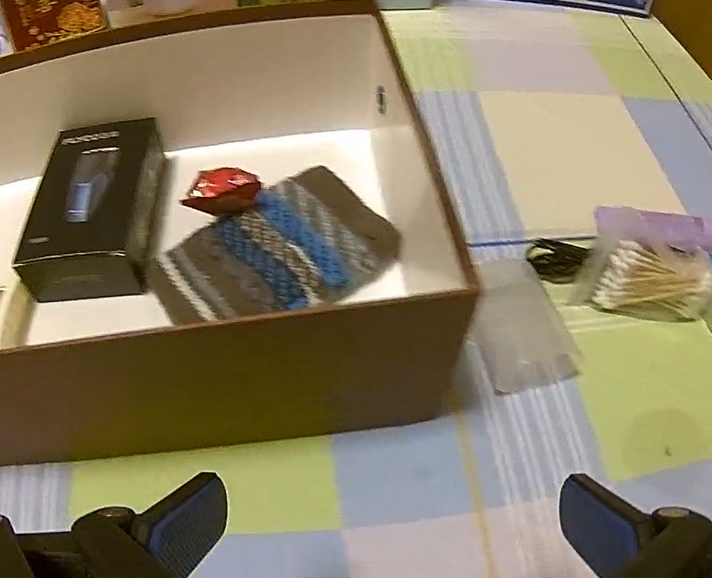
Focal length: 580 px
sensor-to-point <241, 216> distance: 14.1 inches.
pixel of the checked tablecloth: <409, 493>
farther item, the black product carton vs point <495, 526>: The black product carton.
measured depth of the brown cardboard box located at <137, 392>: 9.0 inches.
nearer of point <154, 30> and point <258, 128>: Point <154, 30>.
